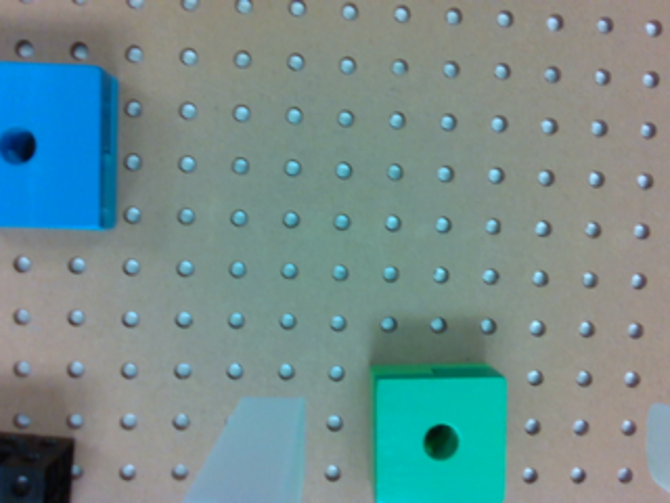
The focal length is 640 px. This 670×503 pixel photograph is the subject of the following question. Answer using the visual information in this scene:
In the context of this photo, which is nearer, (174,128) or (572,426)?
(174,128)

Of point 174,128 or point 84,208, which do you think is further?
point 174,128

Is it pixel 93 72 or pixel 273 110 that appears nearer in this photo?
pixel 93 72

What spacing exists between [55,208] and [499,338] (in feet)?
0.719

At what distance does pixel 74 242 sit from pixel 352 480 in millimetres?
181

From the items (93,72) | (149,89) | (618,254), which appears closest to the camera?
(93,72)

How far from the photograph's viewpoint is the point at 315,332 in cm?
32.1

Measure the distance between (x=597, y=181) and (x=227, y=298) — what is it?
0.195 meters

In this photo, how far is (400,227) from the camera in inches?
12.62

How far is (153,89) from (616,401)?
280 mm

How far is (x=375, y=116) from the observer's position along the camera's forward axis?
31.6 cm

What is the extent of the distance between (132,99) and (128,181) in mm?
39

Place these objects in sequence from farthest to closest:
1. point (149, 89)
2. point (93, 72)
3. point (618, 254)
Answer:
1. point (618, 254)
2. point (149, 89)
3. point (93, 72)

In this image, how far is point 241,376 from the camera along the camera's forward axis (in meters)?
0.320

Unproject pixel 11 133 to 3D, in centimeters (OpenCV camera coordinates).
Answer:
(-14.2, -5.1, 28.2)

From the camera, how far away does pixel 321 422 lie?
324 mm

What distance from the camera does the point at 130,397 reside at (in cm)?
31.7

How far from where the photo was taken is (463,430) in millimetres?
297

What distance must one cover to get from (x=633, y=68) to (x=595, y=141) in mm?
41

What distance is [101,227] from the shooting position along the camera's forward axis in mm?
288

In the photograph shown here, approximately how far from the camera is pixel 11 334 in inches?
12.28

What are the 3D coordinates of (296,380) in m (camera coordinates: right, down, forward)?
(-0.020, 0.065, 0.322)

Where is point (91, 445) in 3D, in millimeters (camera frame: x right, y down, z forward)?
(-120, 96, 317)
